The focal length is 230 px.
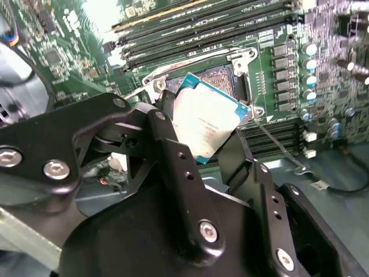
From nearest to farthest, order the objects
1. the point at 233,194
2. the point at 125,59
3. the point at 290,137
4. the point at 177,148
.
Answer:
the point at 177,148 < the point at 233,194 < the point at 125,59 < the point at 290,137

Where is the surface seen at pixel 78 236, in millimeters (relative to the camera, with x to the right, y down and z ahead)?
(-26, 25, 57)

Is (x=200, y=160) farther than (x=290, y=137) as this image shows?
No

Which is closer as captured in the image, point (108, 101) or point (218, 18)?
point (108, 101)

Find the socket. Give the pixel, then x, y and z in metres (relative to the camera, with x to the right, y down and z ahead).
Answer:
(226, 78), at (0.038, -0.052, 0.202)

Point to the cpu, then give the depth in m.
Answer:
(205,121), 0.150 m

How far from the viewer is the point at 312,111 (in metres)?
0.214

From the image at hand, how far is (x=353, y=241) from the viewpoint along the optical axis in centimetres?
16.2

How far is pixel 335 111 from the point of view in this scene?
0.216m

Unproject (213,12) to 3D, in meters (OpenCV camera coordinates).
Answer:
(0.023, -0.096, 0.175)

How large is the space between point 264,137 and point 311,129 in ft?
0.142

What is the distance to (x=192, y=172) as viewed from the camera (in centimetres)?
8.4

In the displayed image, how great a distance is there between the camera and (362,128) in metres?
0.223

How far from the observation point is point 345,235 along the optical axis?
16.8 centimetres

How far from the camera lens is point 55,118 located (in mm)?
80

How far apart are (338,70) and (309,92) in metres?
0.030

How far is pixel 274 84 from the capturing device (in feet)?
0.671

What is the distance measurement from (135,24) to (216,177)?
0.172 metres

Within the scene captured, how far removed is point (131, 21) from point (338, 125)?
0.214 meters
